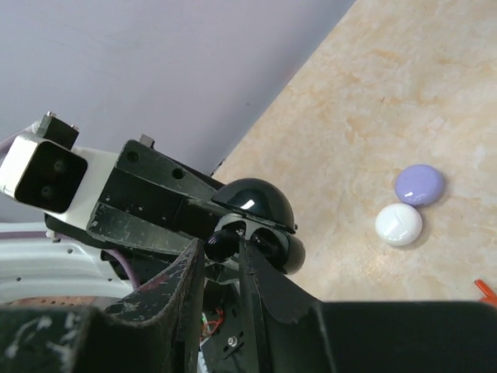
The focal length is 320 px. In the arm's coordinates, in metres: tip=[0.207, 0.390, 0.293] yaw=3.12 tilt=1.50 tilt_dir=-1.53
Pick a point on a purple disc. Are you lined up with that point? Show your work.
Purple disc: pixel (418, 186)
Going straight down, the gripper lands at: (224, 244)
Error right in the image ≈ 0.058 m
Error up in the image ≈ 0.145 m
Image right, in the arm's axes = (cos(yaw), sin(yaw)) = (cos(3.12), sin(3.12)) = (-1.000, 0.022)
Image up, in the arm's axes = (-sin(yaw), cos(yaw)) = (-0.022, -1.000)
Move = error right × image right + error up × image up = 0.058 × (-1.000, 0.022) + 0.145 × (-0.022, -1.000) = (-0.061, -0.144) m
Goal = tip + move = (0.207, 0.390) + (-0.061, -0.144) = (0.146, 0.246) m
Length of the move = √((-0.061)² + (-0.144)²) = 0.156 m
Lined up (within 0.02 m)? 0.156 ≥ 0.02, so no
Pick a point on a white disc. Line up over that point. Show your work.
White disc: pixel (399, 222)
Going straight down, the gripper lands at: (224, 244)
Error right in the image ≈ 0.026 m
Error up in the image ≈ 0.113 m
Image right, in the arm's axes = (cos(yaw), sin(yaw)) = (cos(3.12), sin(3.12)) = (-1.000, 0.022)
Image up, in the arm's axes = (-sin(yaw), cos(yaw)) = (-0.022, -1.000)
Move = error right × image right + error up × image up = 0.026 × (-1.000, 0.022) + 0.113 × (-0.022, -1.000) = (-0.028, -0.112) m
Goal = tip + move = (0.207, 0.390) + (-0.028, -0.112) = (0.179, 0.278) m
Length of the move = √((-0.028)² + (-0.112)²) = 0.115 m
Lined up to begin with (within 0.02 m)? 0.115 ≥ 0.02, so no
